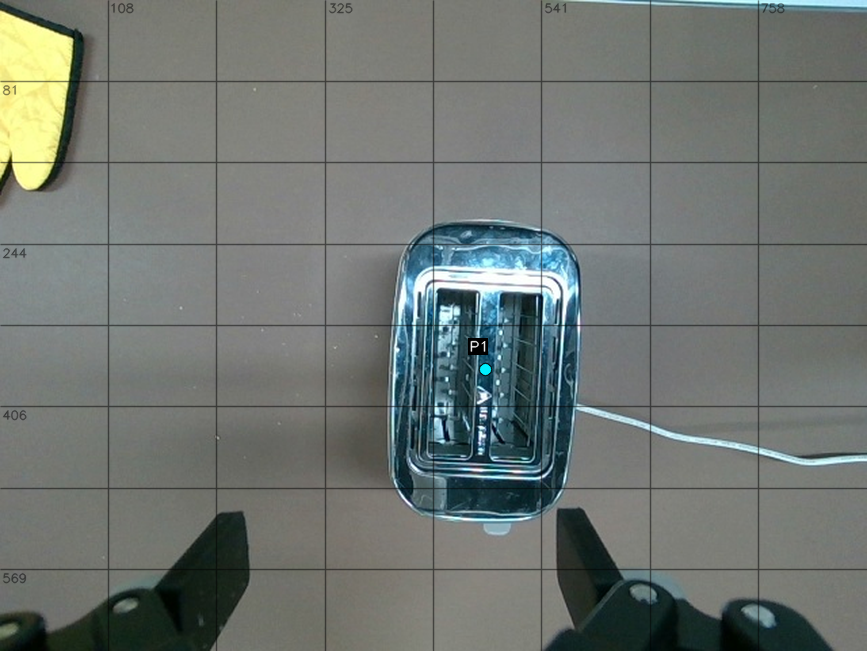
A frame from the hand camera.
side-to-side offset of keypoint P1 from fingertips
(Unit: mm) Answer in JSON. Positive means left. {"left_mm": -54}
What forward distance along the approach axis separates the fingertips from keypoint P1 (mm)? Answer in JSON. {"estimate_mm": 269}
